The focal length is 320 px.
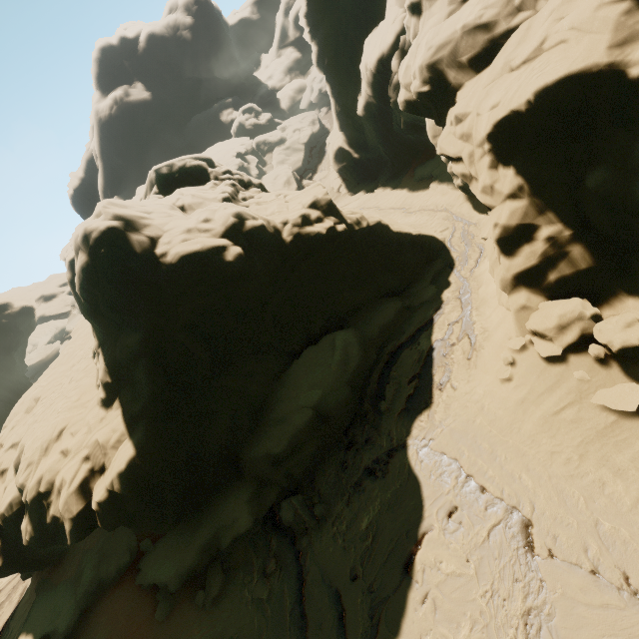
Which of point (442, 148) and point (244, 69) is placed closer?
point (442, 148)

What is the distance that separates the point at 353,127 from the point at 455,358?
3352 centimetres

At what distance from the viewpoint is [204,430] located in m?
12.1

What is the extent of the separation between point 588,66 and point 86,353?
905 inches

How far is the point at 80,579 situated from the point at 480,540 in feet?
52.5

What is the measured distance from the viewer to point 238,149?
50969 millimetres

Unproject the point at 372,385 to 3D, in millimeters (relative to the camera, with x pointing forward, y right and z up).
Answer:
(13711, 2292, -2849)

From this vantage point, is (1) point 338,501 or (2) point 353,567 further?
(1) point 338,501

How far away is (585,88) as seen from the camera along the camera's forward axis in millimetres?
8492

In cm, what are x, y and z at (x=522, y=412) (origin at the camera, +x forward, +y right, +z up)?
(930, 591, -272)

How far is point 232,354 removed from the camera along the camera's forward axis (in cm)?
1393

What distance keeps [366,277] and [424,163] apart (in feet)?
65.2

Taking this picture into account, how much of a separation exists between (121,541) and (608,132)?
22.0 m

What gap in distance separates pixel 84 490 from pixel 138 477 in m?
2.46

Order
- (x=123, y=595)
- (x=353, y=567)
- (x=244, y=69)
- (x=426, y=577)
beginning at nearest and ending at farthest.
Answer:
(x=426, y=577) → (x=353, y=567) → (x=123, y=595) → (x=244, y=69)

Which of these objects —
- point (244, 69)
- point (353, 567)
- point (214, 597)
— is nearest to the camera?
point (353, 567)

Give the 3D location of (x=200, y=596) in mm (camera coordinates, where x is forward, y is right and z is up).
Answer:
(10820, -4041, -9383)

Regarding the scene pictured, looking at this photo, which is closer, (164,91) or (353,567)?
(353,567)

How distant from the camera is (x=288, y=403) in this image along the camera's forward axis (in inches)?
509

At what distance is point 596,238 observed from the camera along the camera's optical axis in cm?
902

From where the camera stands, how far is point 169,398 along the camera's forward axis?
38.6 feet

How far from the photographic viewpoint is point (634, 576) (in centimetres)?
634

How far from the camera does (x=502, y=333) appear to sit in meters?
11.1
